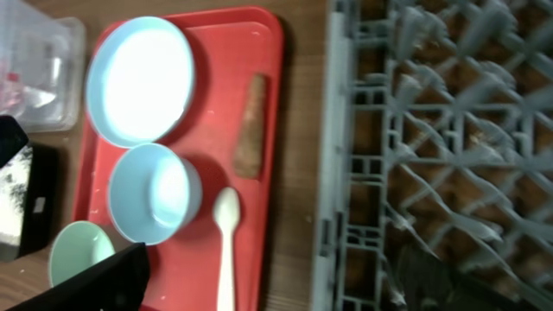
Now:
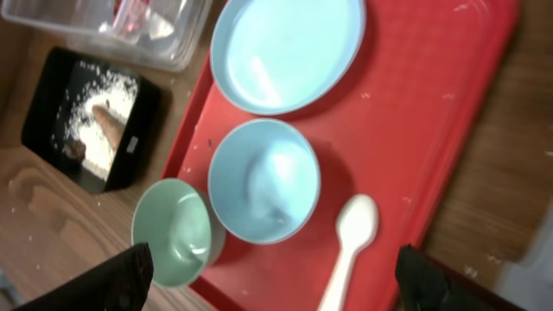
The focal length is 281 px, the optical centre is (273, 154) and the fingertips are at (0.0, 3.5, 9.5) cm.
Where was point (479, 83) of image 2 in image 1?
[273, 83]
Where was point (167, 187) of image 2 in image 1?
[77, 230]
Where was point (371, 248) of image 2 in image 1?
[241, 226]
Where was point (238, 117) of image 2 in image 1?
[125, 154]
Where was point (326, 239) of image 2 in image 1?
[210, 231]
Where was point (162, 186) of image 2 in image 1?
[72, 229]
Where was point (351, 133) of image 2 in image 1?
[209, 142]
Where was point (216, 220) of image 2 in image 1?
[126, 243]
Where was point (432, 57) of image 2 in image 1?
[246, 72]
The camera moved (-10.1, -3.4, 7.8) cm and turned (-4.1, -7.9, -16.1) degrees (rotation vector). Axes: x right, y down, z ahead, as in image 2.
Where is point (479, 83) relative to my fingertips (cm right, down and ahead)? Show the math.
Same point in image 1: (273, 83)
Lens distortion: small
Corrected for the turn = (273, 83) rotated by (4.1, 7.9, 16.1) degrees = (335, 69)
Parallax in x = 335 - 479 = -144 px
Pixels from centre = 335 - 273 = 62 px
Depth = (focal length * move right - pixels from centre * move ahead) / parallax = (281 * (-10.1) - 62 * 7.8) / (-144) = (-2838.1 - 483.6) / (-144) = -3321.7 / (-144) = 23.1 cm
Right of the camera ~ 17.1 cm
Down from the camera ~ -6.0 cm
Offset = (right, down, depth) - fingertips = (17.1, -6.0, 23.1) - (0.0, 3.5, 9.5) = (17.1, -9.5, 13.6) cm
Between the fingers? no
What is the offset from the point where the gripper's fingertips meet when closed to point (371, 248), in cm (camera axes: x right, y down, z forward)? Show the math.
Same point in image 1: (241, 226)
Lens distortion: small
Corrected for the turn = (241, 226) rotated by (4.1, 7.9, 16.1) degrees = (264, 199)
Parallax in x = 264 - 371 = -107 px
Pixels from centre = 264 - 273 = -9 px
Depth = (focal length * move right - pixels from centre * move ahead) / parallax = (281 * (-10.1) - (-9) * 7.8) / (-107) = (-2838.1 - (-70.2)) / (-107) = -2767.9 / (-107) = 25.9 cm
Right of the camera = (x - centre x) * depth / focal length = (371 - 273) * 25.9 / 281 = 9.0 cm
Down from the camera = (y - centre y) * depth / focal length = (248 - 154) * 25.9 / 281 = 8.7 cm
Offset = (right, down, depth) - fingertips = (9.0, 8.7, 25.9) - (0.0, 3.5, 9.5) = (9.0, 5.2, 16.4) cm
Between the fingers? no
